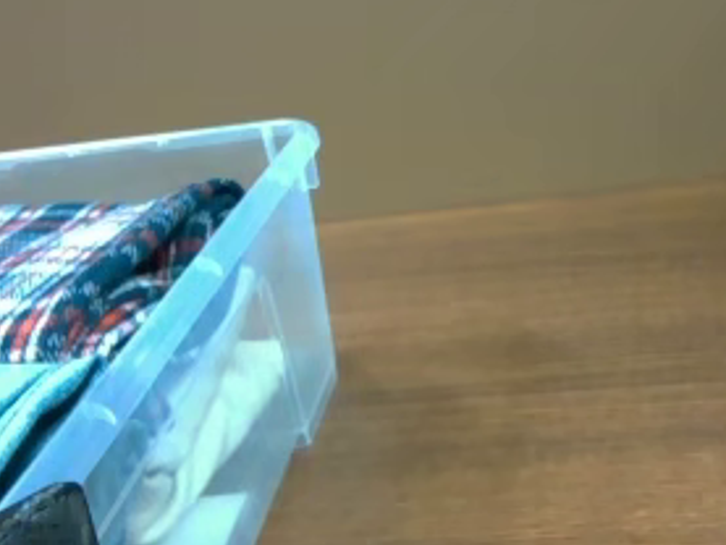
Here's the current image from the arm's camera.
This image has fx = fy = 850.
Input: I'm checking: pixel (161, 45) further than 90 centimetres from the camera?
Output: No
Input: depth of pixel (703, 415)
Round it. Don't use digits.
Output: Thirty-eight centimetres
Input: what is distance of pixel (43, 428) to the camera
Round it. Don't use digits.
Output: Twenty-five centimetres
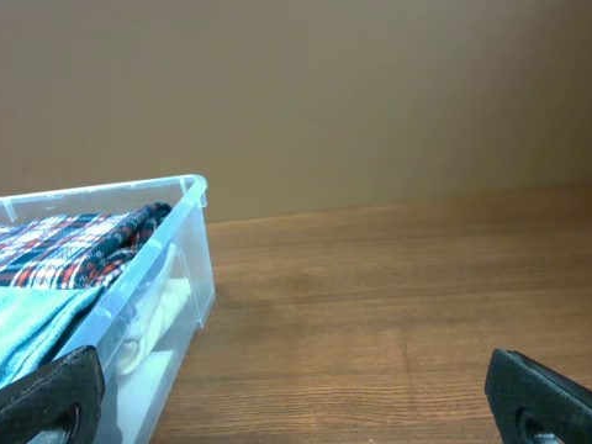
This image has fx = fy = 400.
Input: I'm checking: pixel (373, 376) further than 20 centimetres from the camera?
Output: Yes
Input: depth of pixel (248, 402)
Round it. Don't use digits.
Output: Thirty-two centimetres
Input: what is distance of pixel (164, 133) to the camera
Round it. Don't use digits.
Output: Fifty-eight centimetres
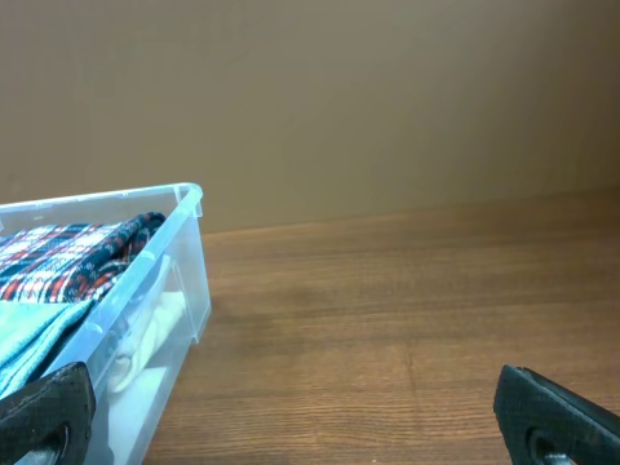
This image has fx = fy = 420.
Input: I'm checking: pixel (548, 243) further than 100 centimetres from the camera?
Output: No
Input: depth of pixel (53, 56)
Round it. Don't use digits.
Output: Fifty-two centimetres
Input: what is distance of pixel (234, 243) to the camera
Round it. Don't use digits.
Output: Sixty-one centimetres
